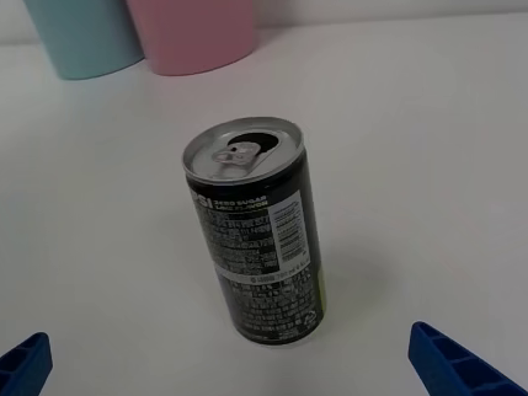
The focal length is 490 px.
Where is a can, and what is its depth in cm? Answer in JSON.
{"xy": [251, 197], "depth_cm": 18.7}
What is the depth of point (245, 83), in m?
0.528
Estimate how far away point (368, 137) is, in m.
0.383
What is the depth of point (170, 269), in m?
0.306
